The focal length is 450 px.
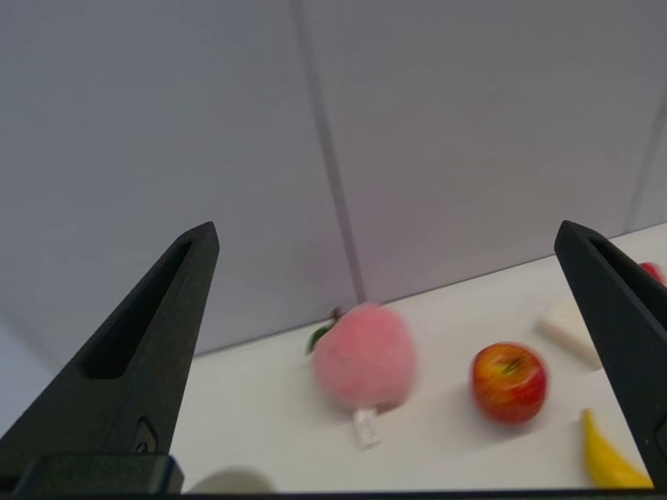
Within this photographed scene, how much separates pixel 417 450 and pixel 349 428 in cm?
8.0

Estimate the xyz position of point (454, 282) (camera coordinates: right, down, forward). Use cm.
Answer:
(17.5, 4.8, 64.2)

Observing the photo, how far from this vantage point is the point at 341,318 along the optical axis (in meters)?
0.535

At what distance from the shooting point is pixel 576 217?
1.972ft

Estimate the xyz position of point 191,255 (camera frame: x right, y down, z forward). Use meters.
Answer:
(-0.033, 0.001, 0.105)

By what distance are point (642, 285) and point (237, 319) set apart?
55.0 cm

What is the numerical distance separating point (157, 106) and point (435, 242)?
36.0cm

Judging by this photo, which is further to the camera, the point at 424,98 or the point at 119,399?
the point at 424,98

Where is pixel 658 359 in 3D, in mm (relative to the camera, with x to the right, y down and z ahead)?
(58, 20, 78)

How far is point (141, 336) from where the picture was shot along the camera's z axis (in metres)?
0.087

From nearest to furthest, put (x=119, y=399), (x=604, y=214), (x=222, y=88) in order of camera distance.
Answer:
(x=119, y=399)
(x=222, y=88)
(x=604, y=214)

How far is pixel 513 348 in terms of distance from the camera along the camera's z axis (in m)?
0.470

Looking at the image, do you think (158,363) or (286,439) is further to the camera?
(286,439)

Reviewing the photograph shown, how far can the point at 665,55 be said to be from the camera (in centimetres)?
45.9

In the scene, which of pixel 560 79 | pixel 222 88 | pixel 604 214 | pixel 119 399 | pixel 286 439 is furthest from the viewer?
pixel 604 214

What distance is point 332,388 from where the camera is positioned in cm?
50.1

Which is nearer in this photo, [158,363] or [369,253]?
[158,363]

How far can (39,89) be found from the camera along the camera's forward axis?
37.3 centimetres

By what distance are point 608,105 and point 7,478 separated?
58.8cm

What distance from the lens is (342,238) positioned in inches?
21.31

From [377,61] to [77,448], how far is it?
0.406m

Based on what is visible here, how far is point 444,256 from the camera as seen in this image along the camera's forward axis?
1.974ft

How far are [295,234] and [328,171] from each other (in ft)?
0.292
